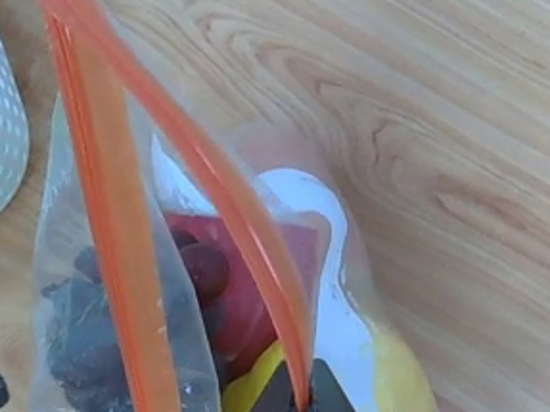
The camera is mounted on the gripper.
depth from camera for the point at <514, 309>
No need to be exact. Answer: Roughly 353 mm
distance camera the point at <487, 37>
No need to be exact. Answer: Roughly 382 mm
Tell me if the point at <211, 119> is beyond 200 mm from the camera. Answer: Yes
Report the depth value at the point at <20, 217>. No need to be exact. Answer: Roughly 413 mm
